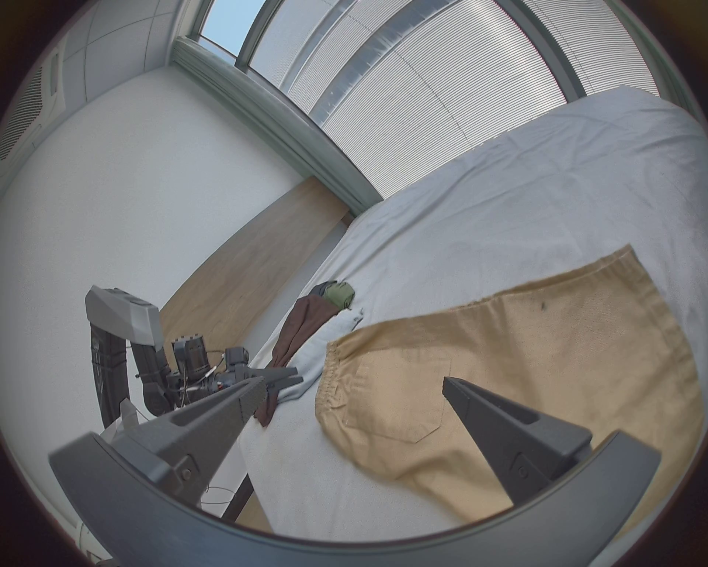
Comparing the spot at (441,263) and the spot at (237,231), the more distant object is the spot at (237,231).
Comparing the spot at (354,234) and the spot at (405,343), the smaller distance from the camera belongs to the spot at (405,343).
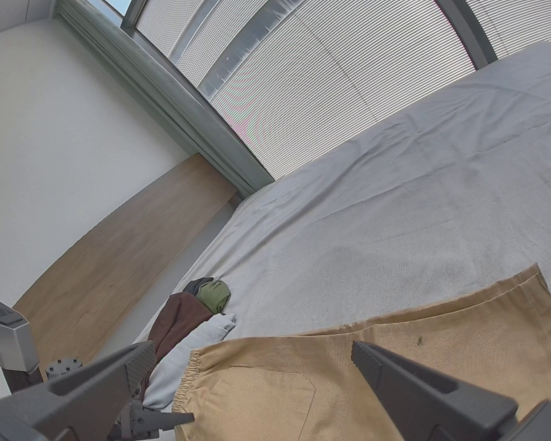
Comparing the spot at (265,414) and the spot at (199,293), the more distant object is the spot at (199,293).
Comparing the spot at (387,119) and the spot at (390,292), the smaller distance from the camera belongs to the spot at (390,292).
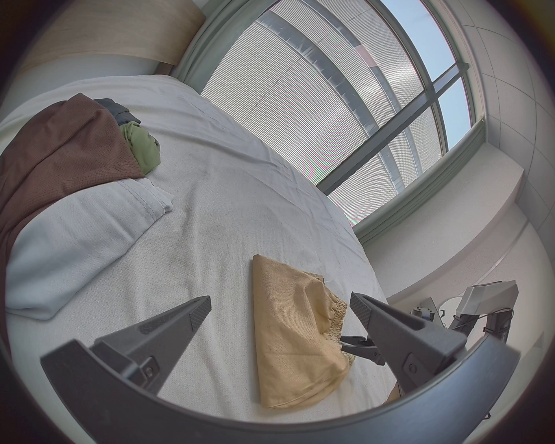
Comparing the spot at (173,139) and the spot at (366,236), the more distant object is the spot at (366,236).
Comparing the spot at (345,260) and the spot at (396,217), the smaller distance from the camera belongs to the spot at (345,260).
